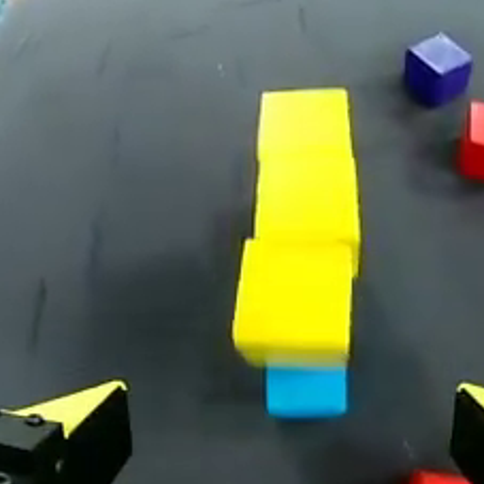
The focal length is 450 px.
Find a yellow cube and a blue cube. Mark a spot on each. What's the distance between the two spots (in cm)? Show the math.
Yellow cube: pixel (295, 297), depth ≈ 11.9 cm
Blue cube: pixel (436, 62), depth ≈ 24.3 cm
Gap across the image ≈ 14.3 cm
Depth gap = 24.3 - 11.9 = 12.4 cm
Total distance = √(gap across the image² + depth gap²) = √(14.3² + 12.4²) = 18.9 cm
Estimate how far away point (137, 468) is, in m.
0.179
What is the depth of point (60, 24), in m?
0.376
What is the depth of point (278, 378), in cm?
16.5
